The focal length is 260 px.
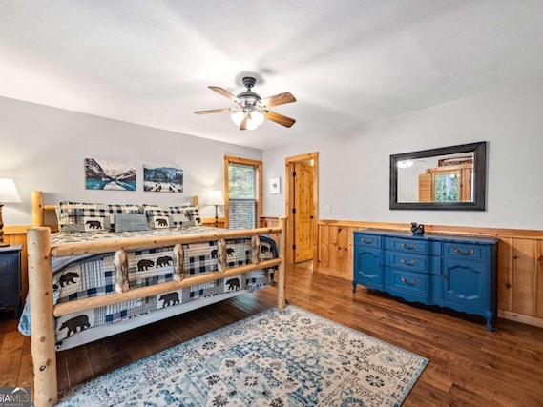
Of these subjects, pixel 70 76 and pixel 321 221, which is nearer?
pixel 70 76

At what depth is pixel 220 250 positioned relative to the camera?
7.54 feet

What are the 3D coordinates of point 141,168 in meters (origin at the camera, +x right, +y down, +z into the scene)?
(-1.94, -0.53, 3.90)

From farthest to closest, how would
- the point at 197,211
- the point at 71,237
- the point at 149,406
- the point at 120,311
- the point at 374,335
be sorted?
1. the point at 197,211
2. the point at 71,237
3. the point at 374,335
4. the point at 120,311
5. the point at 149,406

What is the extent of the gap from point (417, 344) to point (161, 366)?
2.03 meters

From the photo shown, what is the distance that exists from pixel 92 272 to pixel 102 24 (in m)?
1.63

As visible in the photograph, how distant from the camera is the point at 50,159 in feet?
10.5

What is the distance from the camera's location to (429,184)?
3.16 meters

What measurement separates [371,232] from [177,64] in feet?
9.13

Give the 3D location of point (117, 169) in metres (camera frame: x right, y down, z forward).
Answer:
(-2.17, -0.49, 3.69)

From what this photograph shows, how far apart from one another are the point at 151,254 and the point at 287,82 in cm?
194

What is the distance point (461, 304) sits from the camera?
2545mm

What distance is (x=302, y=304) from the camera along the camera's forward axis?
2.99m

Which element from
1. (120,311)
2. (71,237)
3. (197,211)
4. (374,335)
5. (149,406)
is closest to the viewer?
(149,406)

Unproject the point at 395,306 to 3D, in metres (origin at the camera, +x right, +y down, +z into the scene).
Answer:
(1.43, 1.18, 2.95)

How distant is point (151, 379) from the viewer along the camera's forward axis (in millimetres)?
1741

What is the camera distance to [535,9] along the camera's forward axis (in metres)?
1.55

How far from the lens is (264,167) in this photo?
540cm

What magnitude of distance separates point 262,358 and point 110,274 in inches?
49.6

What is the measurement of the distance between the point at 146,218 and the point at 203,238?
1.73 meters

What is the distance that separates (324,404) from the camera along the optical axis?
1518 mm

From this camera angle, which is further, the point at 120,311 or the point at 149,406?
the point at 120,311
